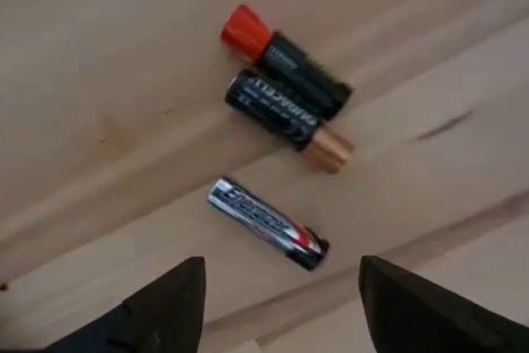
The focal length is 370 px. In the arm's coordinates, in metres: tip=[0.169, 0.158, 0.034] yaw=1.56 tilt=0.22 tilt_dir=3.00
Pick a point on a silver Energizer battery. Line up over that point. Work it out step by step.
Silver Energizer battery: at (282, 232)
Where the gripper would land: (270, 249)
Error right in the image ≈ 0.004 m
Error up in the image ≈ 0.006 m
Image right, in the arm's axes = (cos(yaw), sin(yaw)) = (cos(1.56), sin(1.56)) = (0.011, 1.000)
Image up, in the arm's axes = (-sin(yaw), cos(yaw)) = (-1.000, 0.011)
Move = error right * image right + error up * image up = 0.004 * (0.011, 1.000) + 0.006 * (-1.000, 0.011) = (-0.006, 0.004) m
Goal = tip + move = (0.169, 0.158) + (-0.006, 0.004) = (0.163, 0.162) m
Length of the move = sqrt((-0.006)^2 + 0.004^2) = 0.007 m
Lined up before moving (within 0.02 m)? 0.007 < 0.02, so yes
